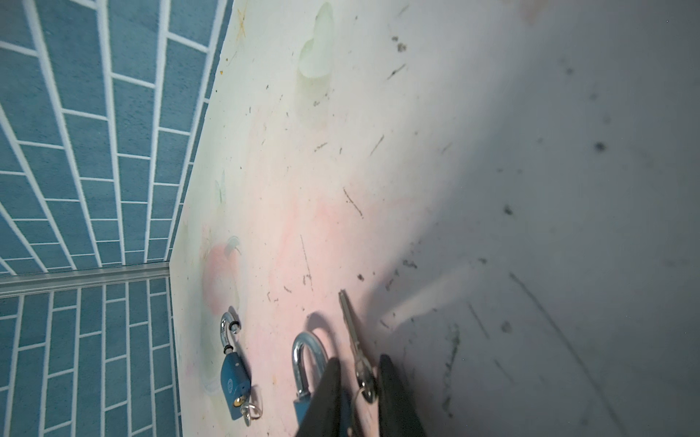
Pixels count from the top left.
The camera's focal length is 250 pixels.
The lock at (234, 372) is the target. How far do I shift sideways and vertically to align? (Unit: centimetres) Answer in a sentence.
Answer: The planar move that aligns the end effector with the lock at (234, 372) is 10.1 cm to the left and 10.8 cm down.
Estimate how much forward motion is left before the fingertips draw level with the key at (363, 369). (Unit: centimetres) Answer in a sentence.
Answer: Along where the gripper points, the separation between its tips and the key at (363, 369) is 0.6 cm.
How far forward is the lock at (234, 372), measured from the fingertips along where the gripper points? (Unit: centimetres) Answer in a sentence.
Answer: The axial distance from the jaws to the lock at (234, 372) is 7.5 cm.
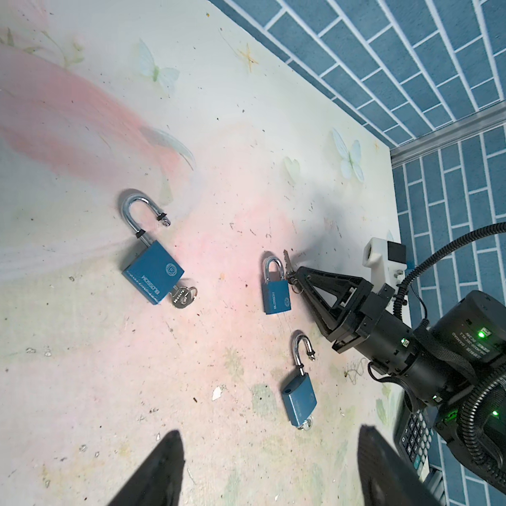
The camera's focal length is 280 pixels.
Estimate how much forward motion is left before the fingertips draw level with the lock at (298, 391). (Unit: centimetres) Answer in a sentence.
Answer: Along where the gripper points, the separation between its tips and the lock at (298, 391) is 17.8 cm.
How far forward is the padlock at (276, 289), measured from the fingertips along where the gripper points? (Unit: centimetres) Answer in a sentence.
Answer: The axial distance from the jaws to the padlock at (276, 289) is 22.5 cm.
